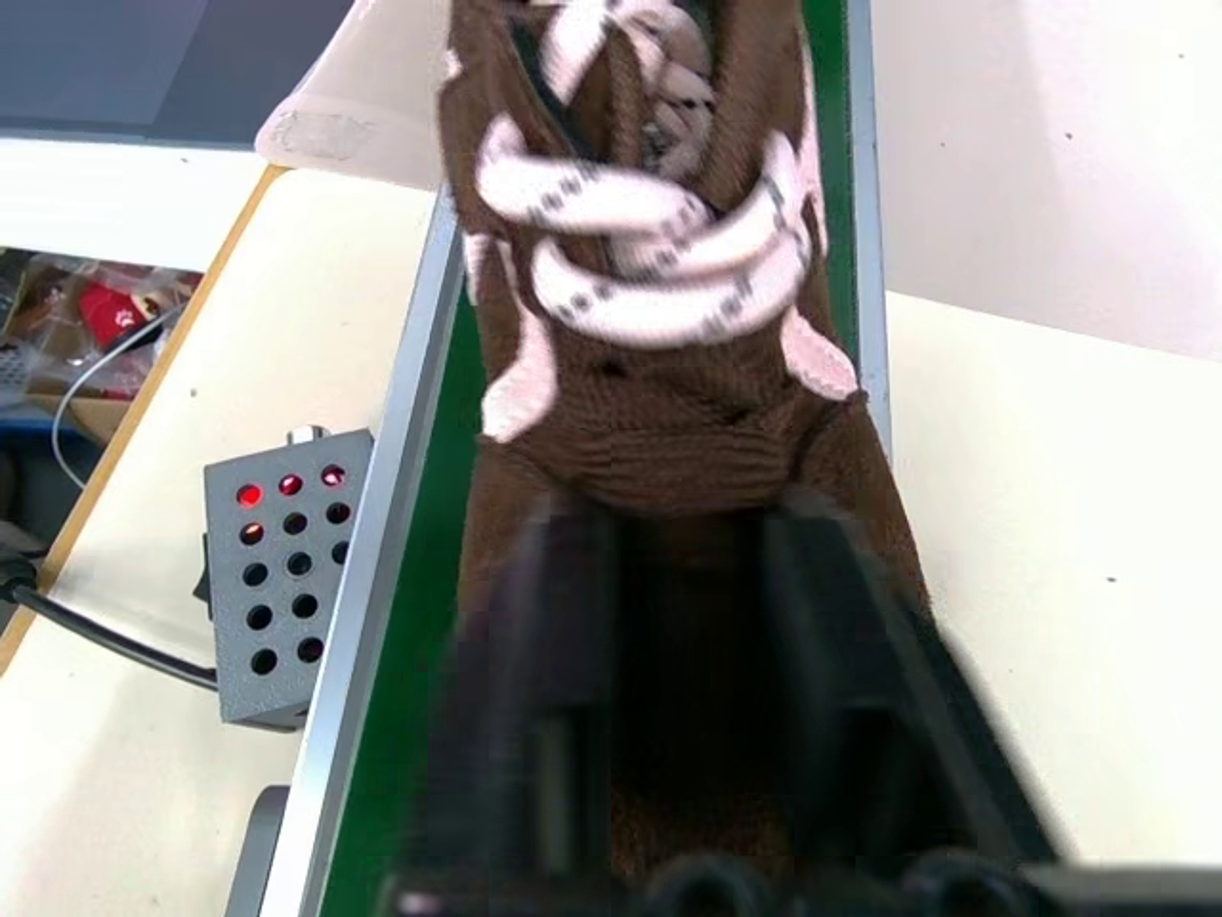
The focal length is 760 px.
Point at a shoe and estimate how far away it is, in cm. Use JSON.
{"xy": [631, 144], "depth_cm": 7.6}
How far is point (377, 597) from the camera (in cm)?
14.6
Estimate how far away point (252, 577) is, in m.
0.196
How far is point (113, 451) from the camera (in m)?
0.252
